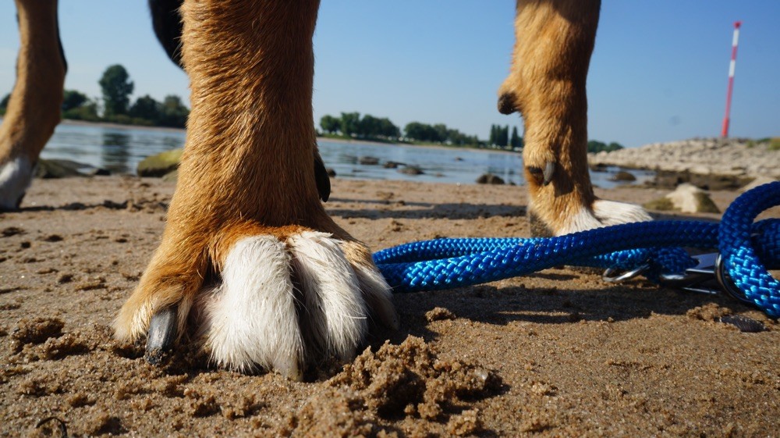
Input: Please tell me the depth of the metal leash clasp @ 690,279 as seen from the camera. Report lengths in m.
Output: 0.424
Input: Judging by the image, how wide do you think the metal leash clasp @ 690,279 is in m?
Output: 0.024
